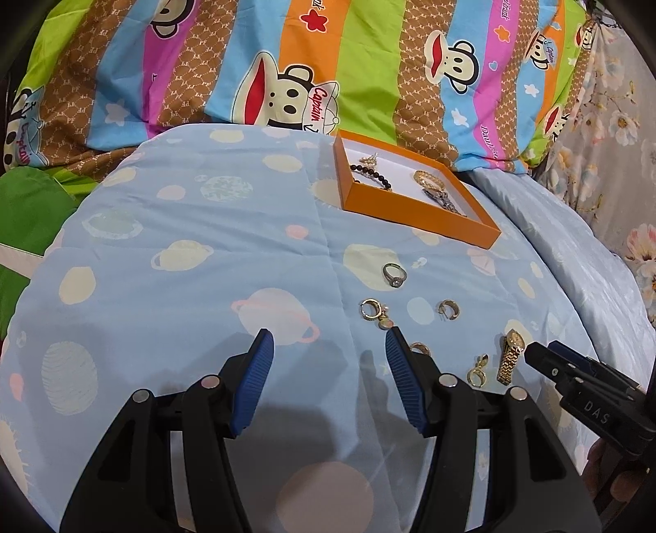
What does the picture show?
Black grippers with blue tips reach over a light blue planet-print bedcover, where rings, a watch and other jewelry lie near an open orange box.
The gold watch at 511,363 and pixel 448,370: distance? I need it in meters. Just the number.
0.067
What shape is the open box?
Shallow and rectangular
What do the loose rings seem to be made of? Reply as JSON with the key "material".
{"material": "metal"}
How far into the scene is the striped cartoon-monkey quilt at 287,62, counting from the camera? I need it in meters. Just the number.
0.371
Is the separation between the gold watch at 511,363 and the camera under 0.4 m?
yes
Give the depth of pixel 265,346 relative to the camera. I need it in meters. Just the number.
0.108
